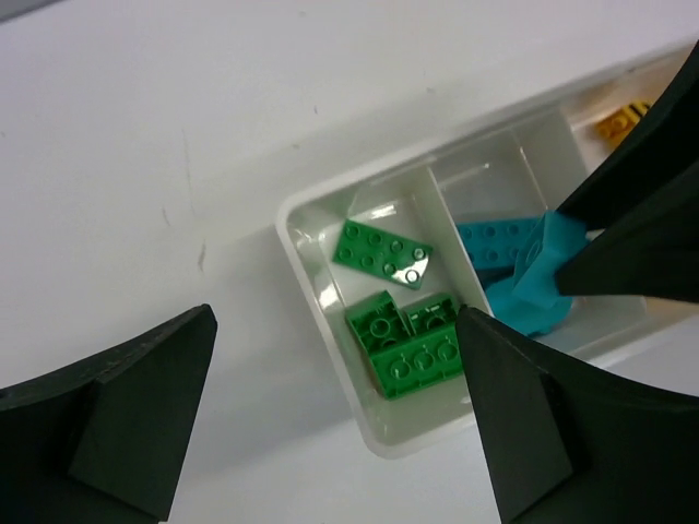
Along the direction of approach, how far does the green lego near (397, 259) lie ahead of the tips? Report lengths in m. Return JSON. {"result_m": 0.11}
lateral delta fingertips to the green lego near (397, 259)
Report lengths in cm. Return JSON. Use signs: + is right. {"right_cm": 4}
